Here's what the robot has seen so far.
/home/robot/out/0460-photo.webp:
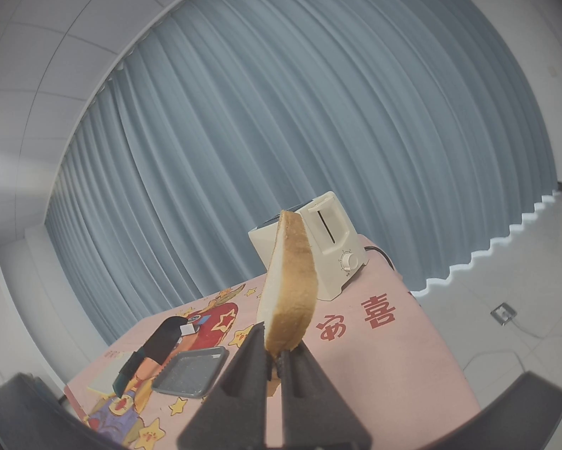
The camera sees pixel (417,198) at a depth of 898 mm.
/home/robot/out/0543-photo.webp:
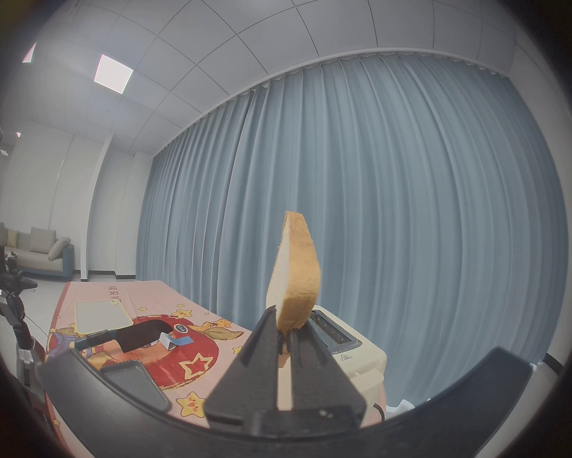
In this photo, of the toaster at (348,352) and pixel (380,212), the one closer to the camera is the toaster at (348,352).
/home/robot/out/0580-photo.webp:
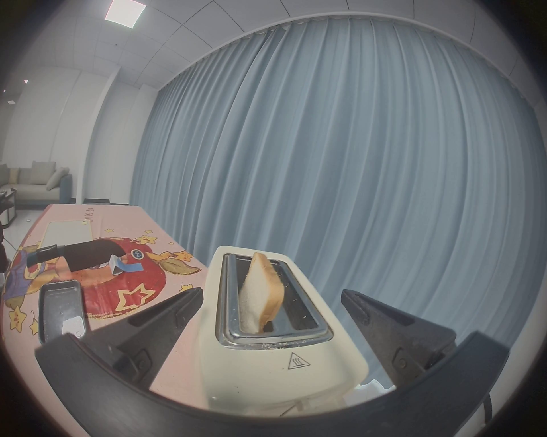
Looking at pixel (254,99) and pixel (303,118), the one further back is pixel (254,99).
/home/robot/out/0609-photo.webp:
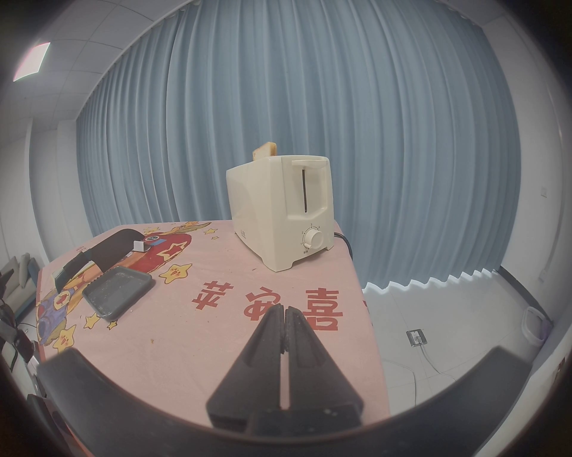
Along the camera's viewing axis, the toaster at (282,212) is 200 mm out.
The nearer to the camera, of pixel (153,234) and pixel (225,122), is pixel (153,234).
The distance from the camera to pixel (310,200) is 222 mm.
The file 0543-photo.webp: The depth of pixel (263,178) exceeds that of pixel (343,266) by 326 mm.
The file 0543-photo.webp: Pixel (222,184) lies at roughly 1332 mm from the camera.
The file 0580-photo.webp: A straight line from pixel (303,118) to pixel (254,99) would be 453 mm long.
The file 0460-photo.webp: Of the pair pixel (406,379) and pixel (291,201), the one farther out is pixel (291,201).
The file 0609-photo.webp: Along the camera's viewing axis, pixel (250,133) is 826 mm out.
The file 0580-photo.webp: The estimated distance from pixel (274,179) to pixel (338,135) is 437 mm.
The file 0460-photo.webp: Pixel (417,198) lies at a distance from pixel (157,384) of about 1288 mm.
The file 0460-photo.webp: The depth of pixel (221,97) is 949 mm.
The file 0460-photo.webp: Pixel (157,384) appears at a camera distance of 228 mm.
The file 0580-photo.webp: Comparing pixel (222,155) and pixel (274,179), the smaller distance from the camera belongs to pixel (274,179).
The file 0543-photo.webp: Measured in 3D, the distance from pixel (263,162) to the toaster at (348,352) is 1256 mm.
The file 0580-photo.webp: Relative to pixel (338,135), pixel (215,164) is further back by 356 mm.
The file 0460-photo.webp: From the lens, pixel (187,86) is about 969 mm away.
